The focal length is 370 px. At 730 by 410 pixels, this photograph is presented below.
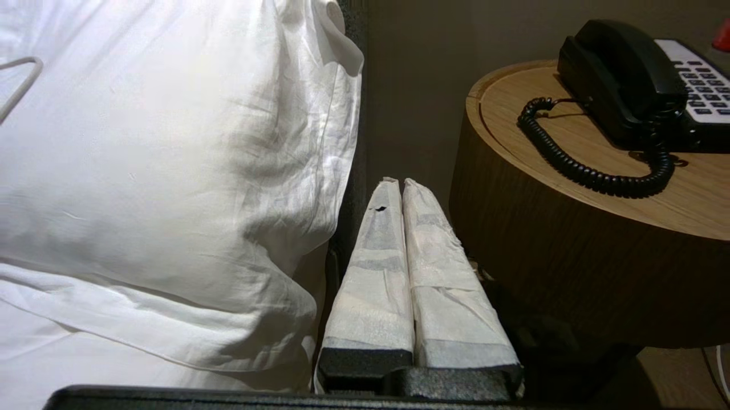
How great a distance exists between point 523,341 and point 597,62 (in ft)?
2.036

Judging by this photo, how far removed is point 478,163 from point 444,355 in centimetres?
37.2

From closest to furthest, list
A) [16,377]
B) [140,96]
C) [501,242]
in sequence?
[16,377]
[140,96]
[501,242]

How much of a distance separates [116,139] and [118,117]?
0.85 inches

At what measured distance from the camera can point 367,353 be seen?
0.072m

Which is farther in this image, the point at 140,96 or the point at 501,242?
the point at 501,242

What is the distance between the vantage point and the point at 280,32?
1.247ft

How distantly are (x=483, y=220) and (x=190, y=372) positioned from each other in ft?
1.070

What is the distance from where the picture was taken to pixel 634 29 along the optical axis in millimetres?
430

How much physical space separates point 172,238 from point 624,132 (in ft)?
1.417

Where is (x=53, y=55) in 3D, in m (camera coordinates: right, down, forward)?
(-0.277, -0.133, 0.323)

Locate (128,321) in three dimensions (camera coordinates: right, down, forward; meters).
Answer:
(-0.158, 0.075, 0.241)

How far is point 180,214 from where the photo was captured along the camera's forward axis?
0.247 meters

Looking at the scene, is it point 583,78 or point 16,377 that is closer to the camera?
point 16,377

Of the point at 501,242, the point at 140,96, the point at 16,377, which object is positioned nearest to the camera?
the point at 16,377

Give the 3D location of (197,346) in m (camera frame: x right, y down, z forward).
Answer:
(-0.114, 0.092, 0.244)

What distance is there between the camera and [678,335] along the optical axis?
36.4cm

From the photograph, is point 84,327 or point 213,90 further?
point 213,90

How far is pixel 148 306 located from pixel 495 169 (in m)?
0.332

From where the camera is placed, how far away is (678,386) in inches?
30.65

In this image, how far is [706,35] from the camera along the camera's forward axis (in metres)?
0.653

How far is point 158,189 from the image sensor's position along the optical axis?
0.821 ft

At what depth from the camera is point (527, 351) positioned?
2.695 feet
